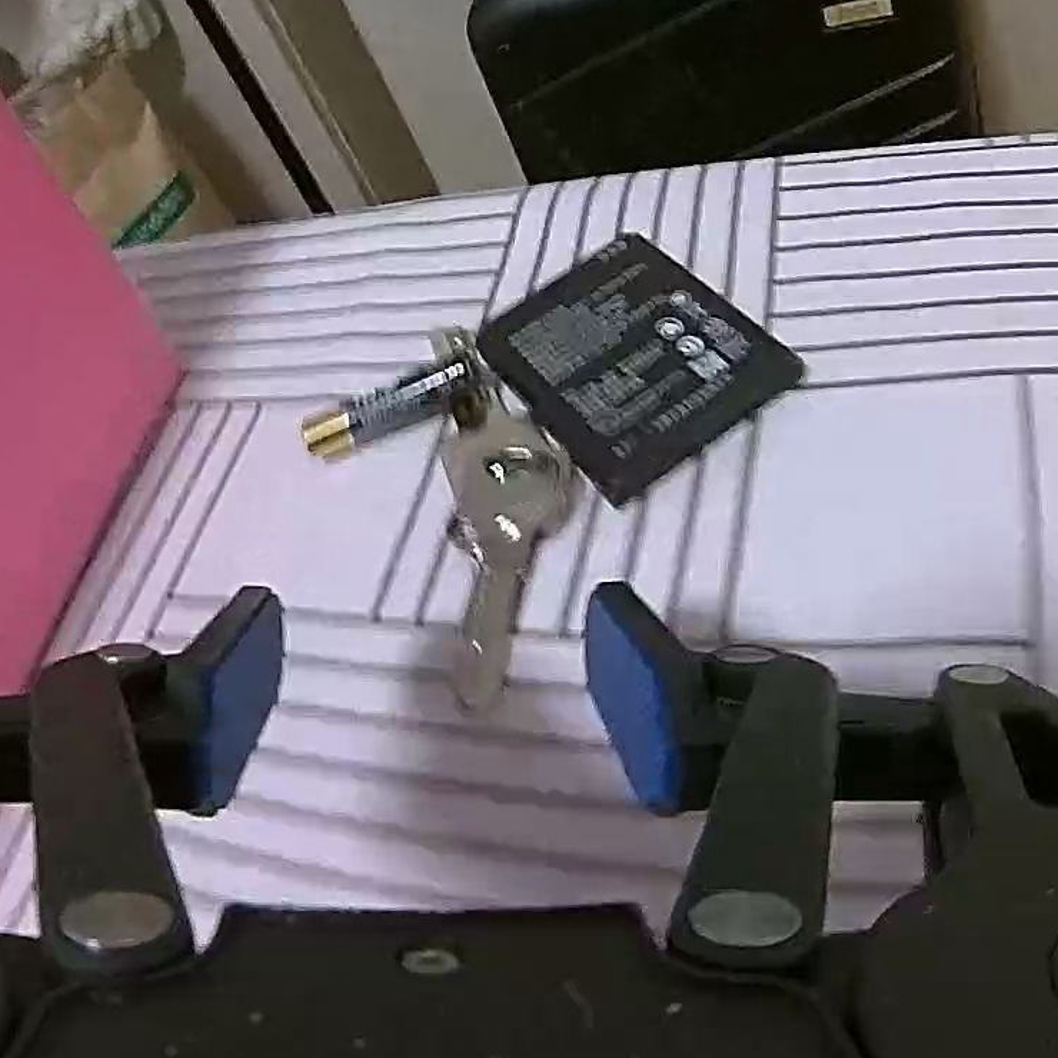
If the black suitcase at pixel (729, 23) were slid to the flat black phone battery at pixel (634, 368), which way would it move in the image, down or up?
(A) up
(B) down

(B)

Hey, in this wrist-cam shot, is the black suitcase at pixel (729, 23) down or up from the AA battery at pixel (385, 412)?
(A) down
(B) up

(B)

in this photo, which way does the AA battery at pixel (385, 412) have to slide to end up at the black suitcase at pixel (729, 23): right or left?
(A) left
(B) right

(B)

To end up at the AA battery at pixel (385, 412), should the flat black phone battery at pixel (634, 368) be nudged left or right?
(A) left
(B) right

(A)

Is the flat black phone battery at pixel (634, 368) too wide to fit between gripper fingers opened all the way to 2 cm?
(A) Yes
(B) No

(A)

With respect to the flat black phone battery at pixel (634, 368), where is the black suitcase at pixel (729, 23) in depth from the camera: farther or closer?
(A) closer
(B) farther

(B)

